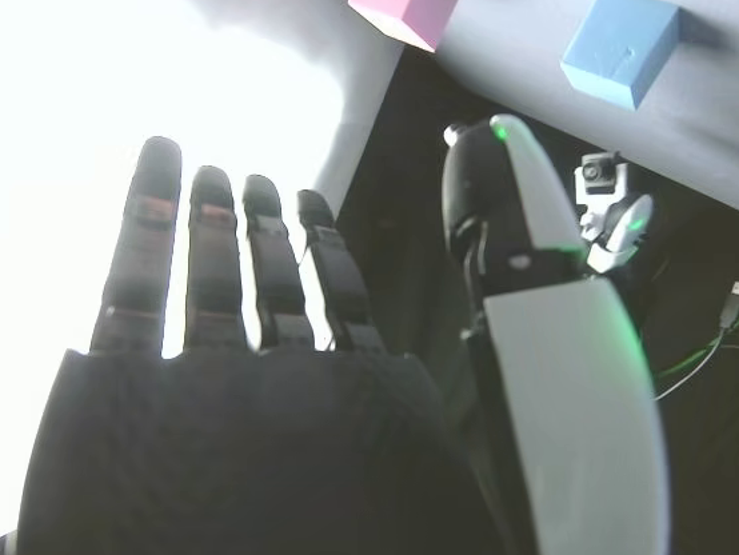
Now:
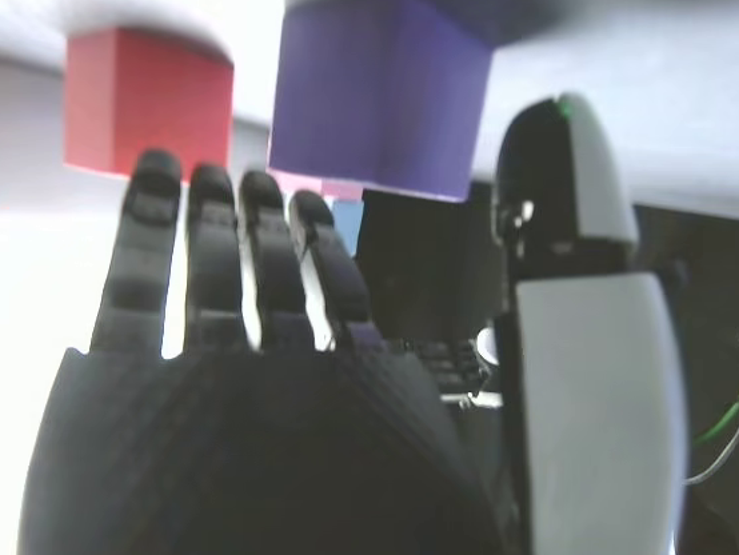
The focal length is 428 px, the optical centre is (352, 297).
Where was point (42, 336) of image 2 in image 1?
[60, 86]
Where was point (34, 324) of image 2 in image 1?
[55, 70]
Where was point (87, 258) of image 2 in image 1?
[123, 23]
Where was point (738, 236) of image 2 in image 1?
[729, 231]
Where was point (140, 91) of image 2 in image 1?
out of view
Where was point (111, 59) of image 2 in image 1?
out of view
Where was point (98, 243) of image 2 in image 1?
[137, 12]
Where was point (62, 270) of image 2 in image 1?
[96, 24]
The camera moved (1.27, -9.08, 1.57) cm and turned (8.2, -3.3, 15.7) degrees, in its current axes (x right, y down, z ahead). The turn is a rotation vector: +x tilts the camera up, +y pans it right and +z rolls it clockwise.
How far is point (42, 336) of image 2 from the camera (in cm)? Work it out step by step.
Same point in image 1: (60, 86)
Lens distortion: too large to triangulate
Depth by eye ≈ 35.9 cm
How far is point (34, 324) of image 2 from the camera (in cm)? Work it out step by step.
Same point in image 1: (55, 70)
Lens distortion: too large to triangulate
Depth by eye ≈ 35.3 cm
